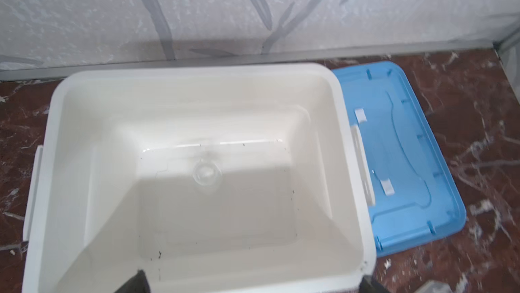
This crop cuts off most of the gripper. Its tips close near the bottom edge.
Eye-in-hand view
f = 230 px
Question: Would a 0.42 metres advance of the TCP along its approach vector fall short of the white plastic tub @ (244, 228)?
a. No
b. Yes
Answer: a

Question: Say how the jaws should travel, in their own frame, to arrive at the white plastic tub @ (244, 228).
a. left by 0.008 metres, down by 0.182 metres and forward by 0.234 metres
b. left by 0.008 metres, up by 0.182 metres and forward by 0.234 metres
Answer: a

